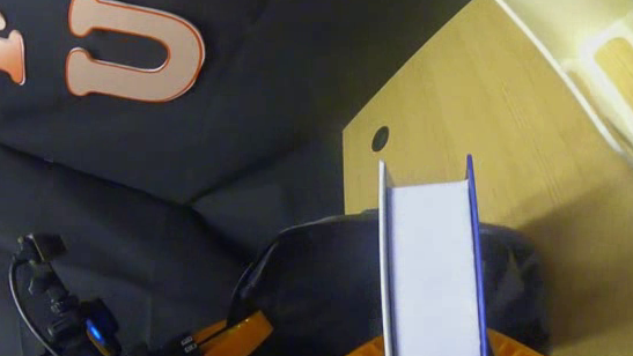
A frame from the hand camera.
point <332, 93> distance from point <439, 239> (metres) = 0.72
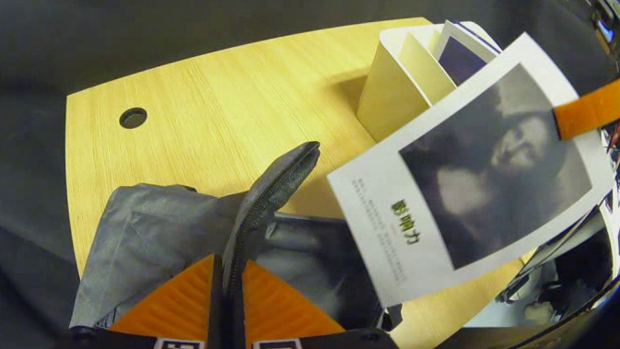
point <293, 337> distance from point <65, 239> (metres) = 0.80
